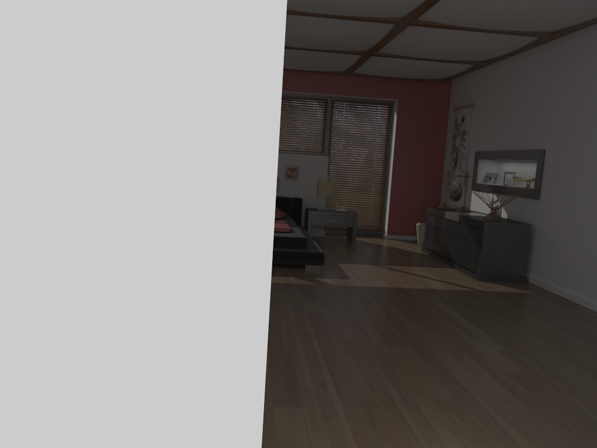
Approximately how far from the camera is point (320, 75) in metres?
7.56

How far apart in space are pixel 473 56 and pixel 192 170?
510cm

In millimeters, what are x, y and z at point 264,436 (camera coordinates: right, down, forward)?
(-133, 846, 2059)

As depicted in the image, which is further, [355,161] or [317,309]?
[355,161]

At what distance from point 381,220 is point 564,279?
3.55m

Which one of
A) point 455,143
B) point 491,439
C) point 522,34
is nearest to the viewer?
point 491,439

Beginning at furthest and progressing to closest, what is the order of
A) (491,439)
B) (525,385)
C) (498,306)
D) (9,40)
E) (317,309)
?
(498,306) → (317,309) → (525,385) → (491,439) → (9,40)

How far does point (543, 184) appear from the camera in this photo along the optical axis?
5.23m

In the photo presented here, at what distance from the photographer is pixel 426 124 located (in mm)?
7798

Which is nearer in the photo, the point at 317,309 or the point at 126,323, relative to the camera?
the point at 126,323

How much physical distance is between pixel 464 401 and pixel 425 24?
3.36m

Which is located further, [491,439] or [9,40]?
[491,439]

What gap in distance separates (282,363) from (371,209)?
5.49 metres

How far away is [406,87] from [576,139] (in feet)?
11.0

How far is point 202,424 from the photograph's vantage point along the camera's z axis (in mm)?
1363

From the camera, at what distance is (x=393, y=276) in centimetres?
523

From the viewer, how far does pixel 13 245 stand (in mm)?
1260

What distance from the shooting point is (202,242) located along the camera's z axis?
130 centimetres

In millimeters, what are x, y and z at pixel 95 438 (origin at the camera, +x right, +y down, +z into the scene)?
(-526, 556, 1341)

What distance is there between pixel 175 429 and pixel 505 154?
553 cm

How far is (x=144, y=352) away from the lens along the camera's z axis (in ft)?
4.35

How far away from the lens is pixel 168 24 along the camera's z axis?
48.5 inches

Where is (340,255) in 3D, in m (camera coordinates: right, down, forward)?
(0.50, 0.38, 6.23)
